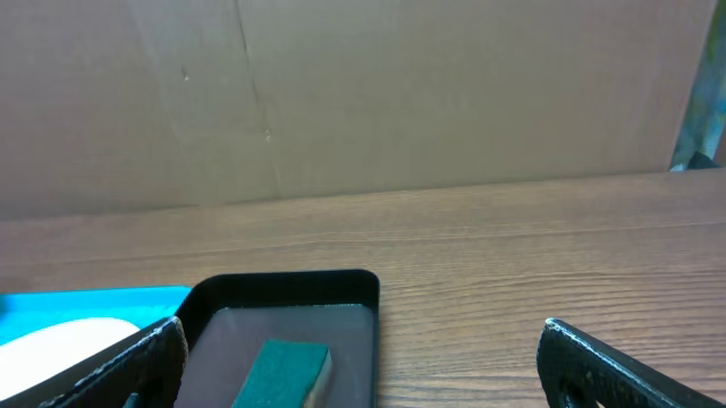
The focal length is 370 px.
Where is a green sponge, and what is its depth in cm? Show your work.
Position in the image: (286, 381)
Opposite edges: (248, 374), (329, 374)
Span in the image = 329 − 248 = 81 px
Physical span ≈ 6.1 cm
Distance from the camera = focal length × physical span ÷ span in the image = 370 × 6.1 ÷ 81 = 27.9 cm
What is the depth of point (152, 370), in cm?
8.1
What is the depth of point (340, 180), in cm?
63.5
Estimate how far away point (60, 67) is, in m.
0.565
